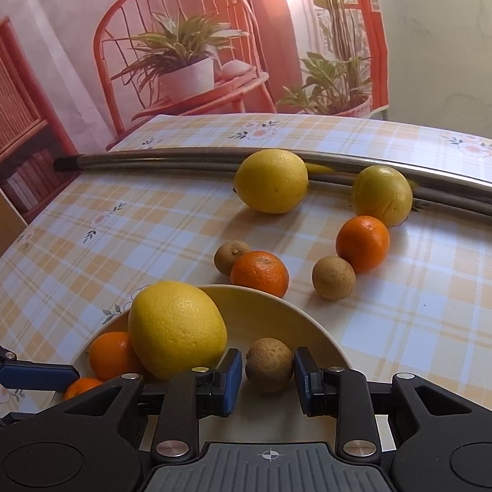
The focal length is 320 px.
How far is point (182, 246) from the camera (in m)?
0.274
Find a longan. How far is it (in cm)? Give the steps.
Position in the image: (270, 365)
Endpoints: (267, 393), (271, 338)
Size in pixels = sqrt((271 - 267)**2 + (393 - 338)**2) = 55 px
Actual size ~ 2.5 cm
Distance from the camera = focal length * actual size / size in pixels = 320 * 2.5 / 55 = 14.5 cm
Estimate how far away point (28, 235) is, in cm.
39.0
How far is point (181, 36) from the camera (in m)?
0.556
